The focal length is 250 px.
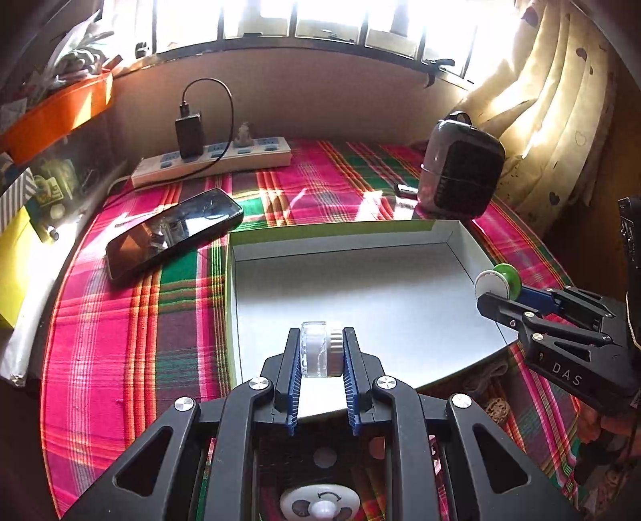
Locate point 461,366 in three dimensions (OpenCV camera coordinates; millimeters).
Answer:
(116, 77, 169)

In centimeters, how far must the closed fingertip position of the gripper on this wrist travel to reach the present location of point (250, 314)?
7.4

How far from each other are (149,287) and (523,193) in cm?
89.0

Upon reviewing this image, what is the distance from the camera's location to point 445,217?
1.005 feet

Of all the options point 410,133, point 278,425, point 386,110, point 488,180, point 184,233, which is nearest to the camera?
point 278,425

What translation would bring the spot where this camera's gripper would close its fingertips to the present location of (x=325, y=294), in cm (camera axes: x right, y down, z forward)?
(0.4, -1.6, 7.2)

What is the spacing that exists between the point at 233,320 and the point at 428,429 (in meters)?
0.139

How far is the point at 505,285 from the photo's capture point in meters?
0.142

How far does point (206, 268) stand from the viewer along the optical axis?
209mm

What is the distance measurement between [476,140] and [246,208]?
0.291 m

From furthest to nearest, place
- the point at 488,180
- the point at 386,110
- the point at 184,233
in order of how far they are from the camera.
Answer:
1. the point at 386,110
2. the point at 488,180
3. the point at 184,233

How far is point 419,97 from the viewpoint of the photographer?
421mm

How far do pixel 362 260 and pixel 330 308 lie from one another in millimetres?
63

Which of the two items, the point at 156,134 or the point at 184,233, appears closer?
the point at 184,233

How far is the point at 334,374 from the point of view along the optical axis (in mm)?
105

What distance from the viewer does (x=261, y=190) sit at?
0.296 meters

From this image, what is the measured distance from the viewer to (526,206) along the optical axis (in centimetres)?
54.9

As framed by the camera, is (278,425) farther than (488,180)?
No

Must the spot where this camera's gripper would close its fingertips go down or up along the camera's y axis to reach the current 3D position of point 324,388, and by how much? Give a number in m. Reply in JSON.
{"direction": "down", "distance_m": 0.042}

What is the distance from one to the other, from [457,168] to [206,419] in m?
0.327

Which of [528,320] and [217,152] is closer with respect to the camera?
[528,320]

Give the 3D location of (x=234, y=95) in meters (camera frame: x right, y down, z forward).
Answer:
(-0.167, -0.342, 0.367)

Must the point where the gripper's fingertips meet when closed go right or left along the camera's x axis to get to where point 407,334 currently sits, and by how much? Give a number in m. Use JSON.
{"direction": "right", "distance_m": 0.070}

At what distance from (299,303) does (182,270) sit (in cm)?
11.5

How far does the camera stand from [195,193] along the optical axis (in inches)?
11.44

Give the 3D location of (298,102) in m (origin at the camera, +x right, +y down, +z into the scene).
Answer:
(-0.044, -0.338, 0.408)

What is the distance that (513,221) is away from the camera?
35.7cm
